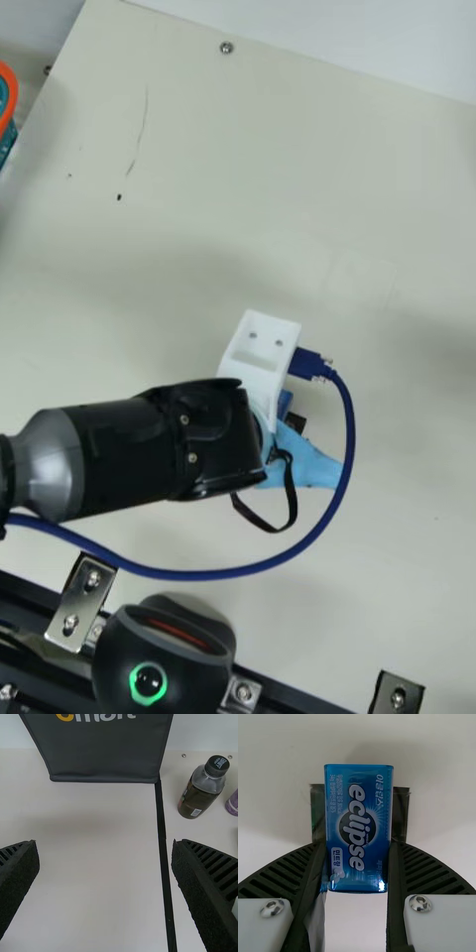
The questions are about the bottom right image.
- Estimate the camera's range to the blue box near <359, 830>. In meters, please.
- 0.112 m.
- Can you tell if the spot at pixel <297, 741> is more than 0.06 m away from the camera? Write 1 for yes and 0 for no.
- 1
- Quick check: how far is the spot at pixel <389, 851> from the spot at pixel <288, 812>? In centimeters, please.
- 7.6 cm.
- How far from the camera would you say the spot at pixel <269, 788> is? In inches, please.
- 5.3 in.
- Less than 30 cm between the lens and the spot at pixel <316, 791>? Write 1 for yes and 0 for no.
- 1
